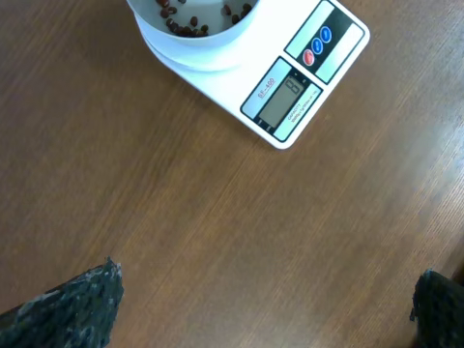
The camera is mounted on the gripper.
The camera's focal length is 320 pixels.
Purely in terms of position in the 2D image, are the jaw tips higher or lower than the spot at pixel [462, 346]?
In the 2D image, the jaw tips appear higher than the spot at pixel [462, 346].
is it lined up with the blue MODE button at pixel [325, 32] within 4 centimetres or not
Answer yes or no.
No
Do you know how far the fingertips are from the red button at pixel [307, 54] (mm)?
I'd put it at 266 millimetres.
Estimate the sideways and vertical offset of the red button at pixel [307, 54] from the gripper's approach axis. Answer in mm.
To center the red button at pixel [307, 54] on the tool axis, the gripper moves 34 millimetres right and 42 millimetres up.
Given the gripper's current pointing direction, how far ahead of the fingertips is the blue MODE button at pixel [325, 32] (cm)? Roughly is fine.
Looks like 27 centimetres.
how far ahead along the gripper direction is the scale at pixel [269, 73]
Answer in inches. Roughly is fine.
About 10 inches, forward only.
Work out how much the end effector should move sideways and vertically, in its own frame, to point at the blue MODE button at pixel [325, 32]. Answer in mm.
The gripper should go 52 millimetres right and 62 millimetres up.
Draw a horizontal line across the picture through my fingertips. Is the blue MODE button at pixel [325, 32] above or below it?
In the picture, the blue MODE button at pixel [325, 32] is above the fingertips.
